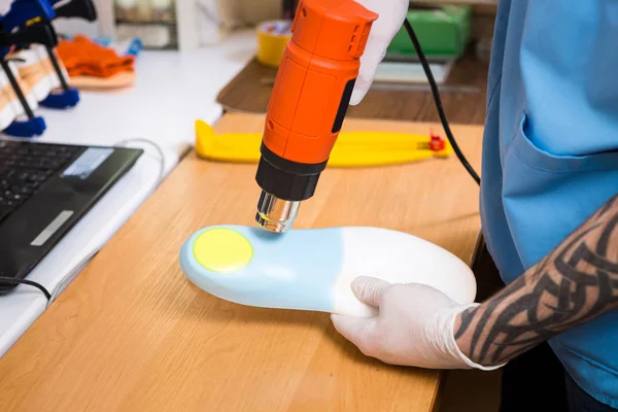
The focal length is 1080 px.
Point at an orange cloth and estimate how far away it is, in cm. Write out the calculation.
Location: (92, 59)
Edges: (56, 50), (133, 68)
Size in the image = sqrt((133 - 56)^2 + (68 - 50)^2) = 79 px
Real size ≈ 11.2 cm
Depth = focal length * real size / size in the image = 1080 * 11.2 / 79 = 153.1 cm
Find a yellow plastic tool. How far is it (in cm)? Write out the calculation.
Location: (340, 156)
Edges: (196, 143), (451, 151)
Size in the image = sqrt((451 - 196)^2 + (151 - 143)^2) = 255 px
Real size ≈ 29.9 cm
Depth = focal length * real size / size in the image = 1080 * 29.9 / 255 = 126.6 cm
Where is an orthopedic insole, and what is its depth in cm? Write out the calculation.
Location: (316, 267)
Edges: (180, 263), (471, 271)
Size in the image = sqrt((471 - 180)^2 + (271 - 263)^2) = 291 px
Real size ≈ 26.7 cm
Depth = focal length * real size / size in the image = 1080 * 26.7 / 291 = 99.1 cm
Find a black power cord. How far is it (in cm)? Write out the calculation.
Location: (439, 101)
Edges: (406, 19), (478, 183)
Size in the image = sqrt((478 - 406)^2 + (183 - 19)^2) = 179 px
Real size ≈ 19.6 cm
Depth = focal length * real size / size in the image = 1080 * 19.6 / 179 = 118.3 cm
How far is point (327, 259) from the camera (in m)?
0.99
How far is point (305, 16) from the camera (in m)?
0.87
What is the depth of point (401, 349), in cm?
92.2
